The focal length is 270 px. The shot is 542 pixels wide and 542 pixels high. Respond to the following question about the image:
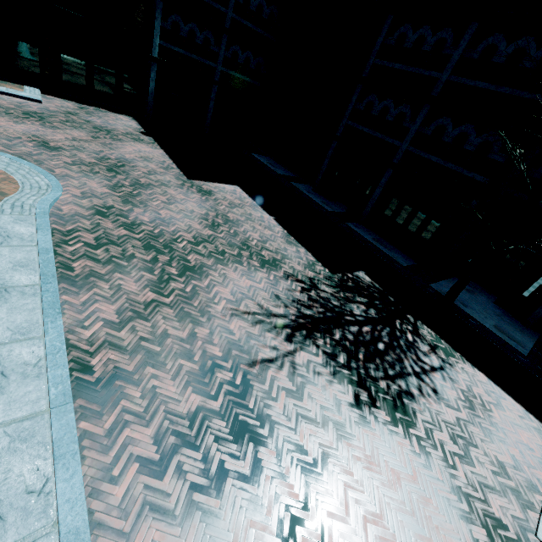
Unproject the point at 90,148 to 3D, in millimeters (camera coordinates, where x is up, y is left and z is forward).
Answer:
(4921, 7271, 10898)

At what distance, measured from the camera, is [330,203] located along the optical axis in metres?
16.2

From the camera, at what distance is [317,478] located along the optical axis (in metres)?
4.02

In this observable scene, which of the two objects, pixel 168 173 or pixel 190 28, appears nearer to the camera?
pixel 168 173

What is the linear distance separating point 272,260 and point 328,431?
5.18m

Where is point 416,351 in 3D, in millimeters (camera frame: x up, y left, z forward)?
(-2210, -3969, 7406)

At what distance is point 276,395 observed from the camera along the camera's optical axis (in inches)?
192

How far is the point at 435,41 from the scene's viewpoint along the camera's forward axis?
11.4m

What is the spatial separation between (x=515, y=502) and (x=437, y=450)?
1.42 metres

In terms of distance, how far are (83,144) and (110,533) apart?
12.8 m

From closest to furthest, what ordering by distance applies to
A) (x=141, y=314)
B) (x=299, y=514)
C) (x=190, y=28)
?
(x=299, y=514)
(x=141, y=314)
(x=190, y=28)

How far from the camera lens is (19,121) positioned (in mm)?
10641

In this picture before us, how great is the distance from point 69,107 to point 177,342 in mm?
16277

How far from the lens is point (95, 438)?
350 cm

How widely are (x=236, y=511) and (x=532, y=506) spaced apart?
17.9 ft

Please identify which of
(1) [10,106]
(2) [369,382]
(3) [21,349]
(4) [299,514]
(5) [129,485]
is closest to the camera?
(5) [129,485]

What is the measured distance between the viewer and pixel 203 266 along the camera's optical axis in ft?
23.7

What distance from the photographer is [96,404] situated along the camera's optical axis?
3.81 metres

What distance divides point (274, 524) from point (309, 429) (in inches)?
55.3

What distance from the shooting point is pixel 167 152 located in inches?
543

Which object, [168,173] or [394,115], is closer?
[168,173]

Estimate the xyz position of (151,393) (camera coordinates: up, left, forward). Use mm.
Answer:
(-1887, 1848, 4180)
